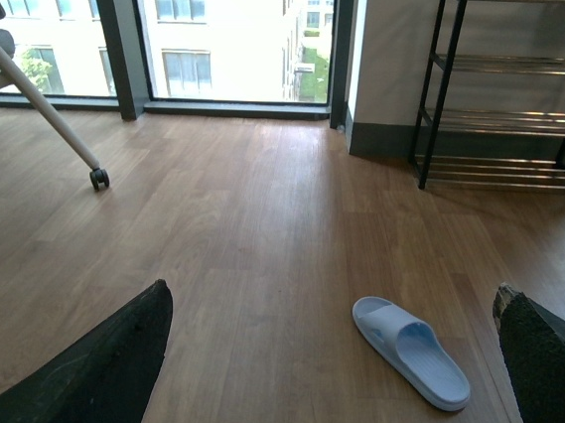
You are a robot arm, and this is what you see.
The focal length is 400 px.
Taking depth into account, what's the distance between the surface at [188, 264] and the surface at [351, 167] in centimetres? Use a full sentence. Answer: The real-world distance between the surface at [188, 264] and the surface at [351, 167] is approximately 64.7 cm.
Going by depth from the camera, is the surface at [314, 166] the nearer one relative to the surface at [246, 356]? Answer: no
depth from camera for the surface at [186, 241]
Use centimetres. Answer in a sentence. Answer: The distance between the camera and the surface at [186, 241] comes out to 94.0 cm.
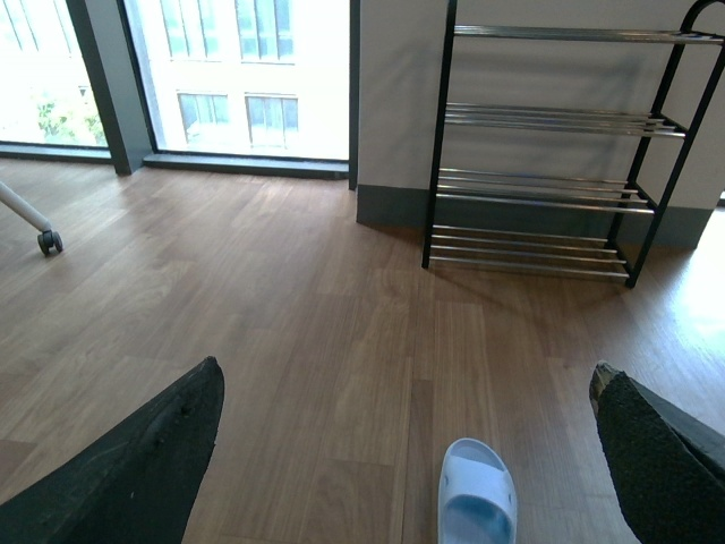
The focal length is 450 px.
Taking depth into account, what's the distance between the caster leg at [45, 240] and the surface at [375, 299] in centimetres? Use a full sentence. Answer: The real-world distance between the caster leg at [45, 240] and the surface at [375, 299] is approximately 89.0 cm.
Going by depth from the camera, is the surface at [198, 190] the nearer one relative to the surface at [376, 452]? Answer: no
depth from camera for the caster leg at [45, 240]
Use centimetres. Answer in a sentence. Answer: The distance between the camera and the caster leg at [45, 240] comes out to 116.9 cm.
